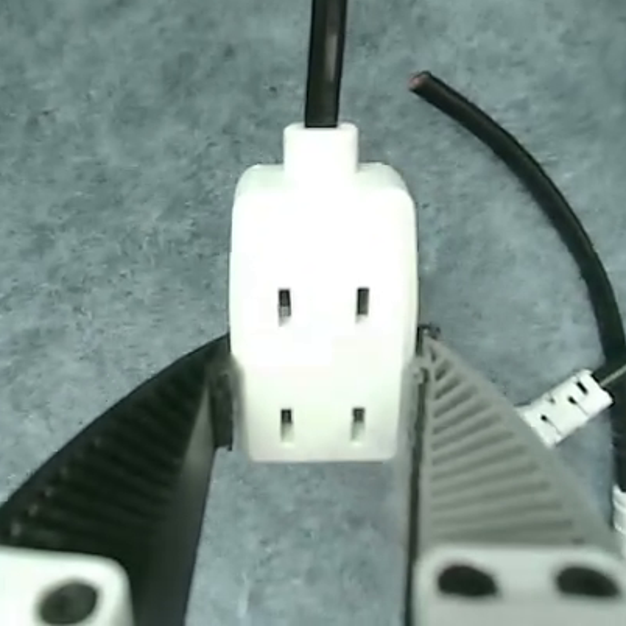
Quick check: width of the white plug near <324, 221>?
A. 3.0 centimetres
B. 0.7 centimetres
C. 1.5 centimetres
A.
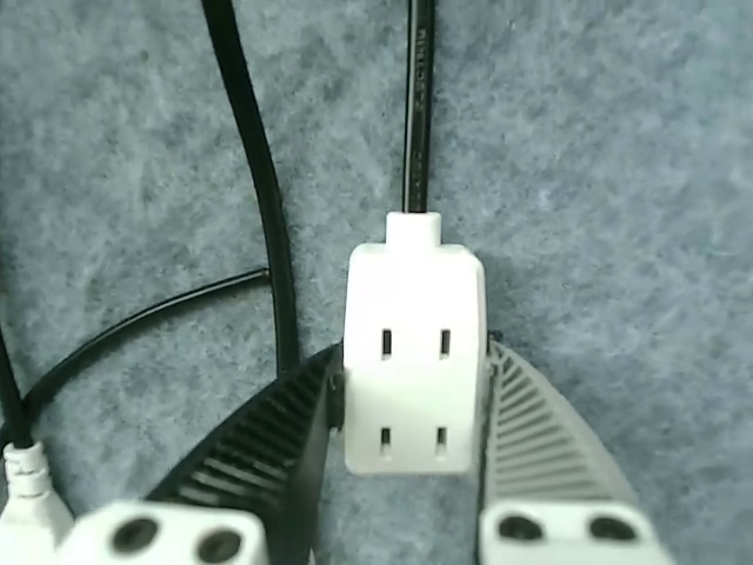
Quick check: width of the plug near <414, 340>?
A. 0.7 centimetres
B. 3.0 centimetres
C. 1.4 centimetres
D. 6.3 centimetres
B.
